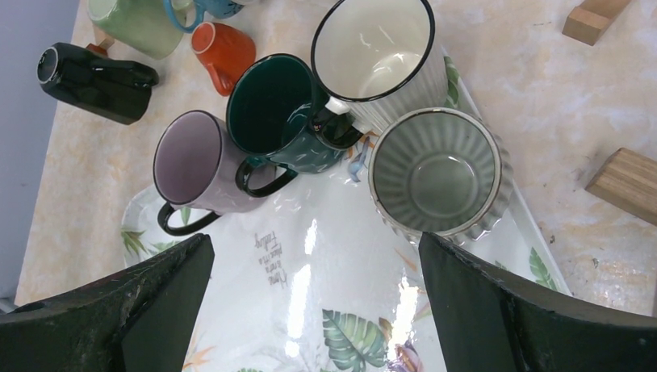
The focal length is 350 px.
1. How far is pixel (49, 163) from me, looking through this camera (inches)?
approx. 23.5 in
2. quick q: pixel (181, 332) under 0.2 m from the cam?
yes
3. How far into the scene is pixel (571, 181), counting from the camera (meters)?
approx. 0.263 m
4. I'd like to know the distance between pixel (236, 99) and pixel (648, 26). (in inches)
approx. 12.6 in
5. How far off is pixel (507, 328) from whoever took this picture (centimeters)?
approx. 8.0 cm
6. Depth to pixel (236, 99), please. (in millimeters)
approx. 306 mm
